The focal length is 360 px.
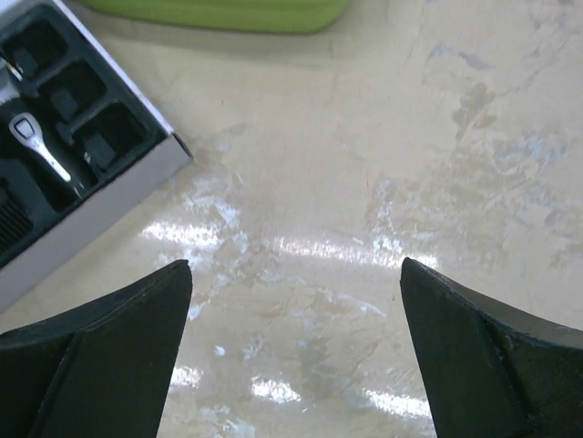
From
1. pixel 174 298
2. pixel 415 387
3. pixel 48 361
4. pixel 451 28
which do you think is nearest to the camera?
pixel 48 361

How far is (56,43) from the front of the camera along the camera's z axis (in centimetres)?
34.1

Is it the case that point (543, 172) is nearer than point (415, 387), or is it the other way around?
point (415, 387)

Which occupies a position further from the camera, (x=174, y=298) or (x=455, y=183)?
(x=455, y=183)

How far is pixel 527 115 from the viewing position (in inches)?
15.10

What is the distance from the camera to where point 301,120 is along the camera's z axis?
0.382 metres

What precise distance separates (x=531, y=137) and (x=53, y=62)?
1.605 ft

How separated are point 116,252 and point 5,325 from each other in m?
0.123

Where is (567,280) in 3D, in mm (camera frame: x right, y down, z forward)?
(264, 55, 349)

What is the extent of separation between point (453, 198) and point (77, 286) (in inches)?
15.14

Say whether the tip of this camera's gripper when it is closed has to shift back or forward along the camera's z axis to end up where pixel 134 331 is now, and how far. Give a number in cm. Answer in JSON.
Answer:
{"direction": "back", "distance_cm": 5.3}

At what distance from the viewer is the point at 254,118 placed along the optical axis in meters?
0.382

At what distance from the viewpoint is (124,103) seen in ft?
1.070

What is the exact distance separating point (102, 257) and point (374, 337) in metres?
0.277

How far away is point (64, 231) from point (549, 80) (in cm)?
51.8

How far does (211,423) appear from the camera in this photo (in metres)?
0.324

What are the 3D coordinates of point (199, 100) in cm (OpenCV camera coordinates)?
(-10.8, -13.4, 38.6)

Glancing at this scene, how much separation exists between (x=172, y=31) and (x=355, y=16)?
0.687 ft

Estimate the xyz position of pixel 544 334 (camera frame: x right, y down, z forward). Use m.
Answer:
(0.050, 0.022, 0.072)

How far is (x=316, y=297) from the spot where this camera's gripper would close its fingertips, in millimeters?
204

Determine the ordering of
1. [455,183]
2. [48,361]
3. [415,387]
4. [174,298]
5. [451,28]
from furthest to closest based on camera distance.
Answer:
[451,28], [455,183], [415,387], [174,298], [48,361]

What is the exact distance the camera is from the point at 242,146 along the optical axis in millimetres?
376

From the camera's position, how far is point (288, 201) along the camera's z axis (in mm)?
364

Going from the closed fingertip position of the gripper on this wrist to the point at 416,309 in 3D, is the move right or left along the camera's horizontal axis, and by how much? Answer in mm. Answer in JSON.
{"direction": "right", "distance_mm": 44}

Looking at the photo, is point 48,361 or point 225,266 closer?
point 48,361

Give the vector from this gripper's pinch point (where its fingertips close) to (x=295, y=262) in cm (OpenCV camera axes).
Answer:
(-0.2, 1.9, 20.3)

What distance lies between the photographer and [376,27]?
0.405 metres
